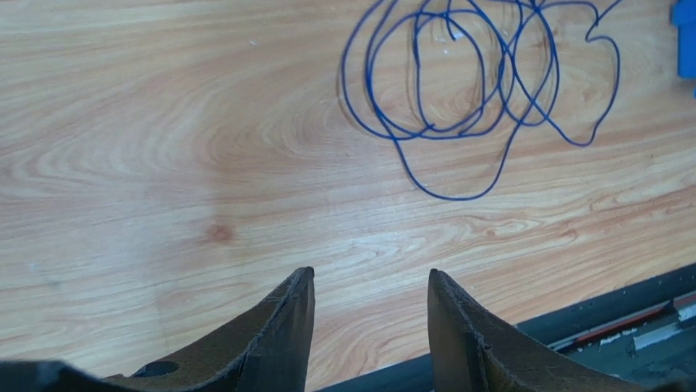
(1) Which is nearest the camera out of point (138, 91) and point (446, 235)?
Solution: point (138, 91)
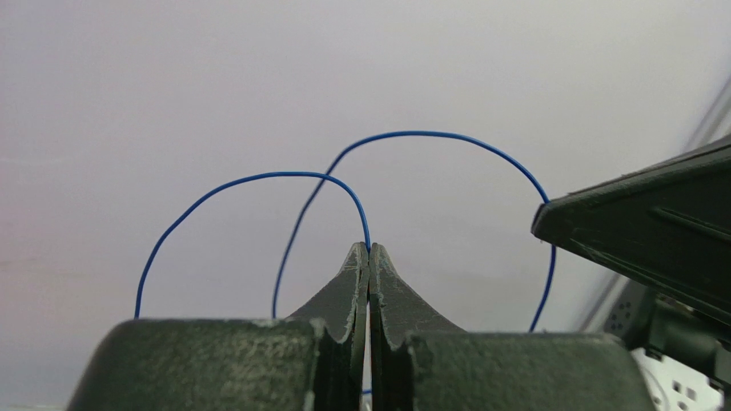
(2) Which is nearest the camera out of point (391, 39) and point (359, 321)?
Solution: point (359, 321)
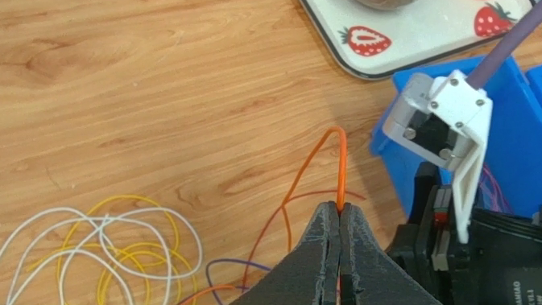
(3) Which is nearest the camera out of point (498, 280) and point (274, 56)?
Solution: point (498, 280)
